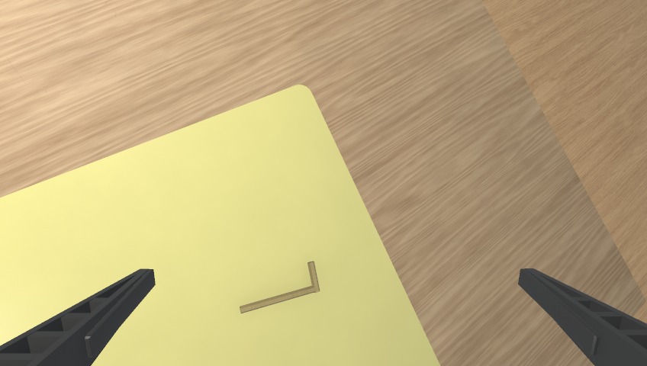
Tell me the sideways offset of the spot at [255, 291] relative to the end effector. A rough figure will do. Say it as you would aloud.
Three inches left.

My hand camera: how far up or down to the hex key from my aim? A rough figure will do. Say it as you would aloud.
Six inches down.

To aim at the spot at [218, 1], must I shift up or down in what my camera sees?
Up.

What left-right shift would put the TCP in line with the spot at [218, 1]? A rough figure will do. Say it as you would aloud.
Four inches left.

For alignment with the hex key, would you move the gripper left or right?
Left.

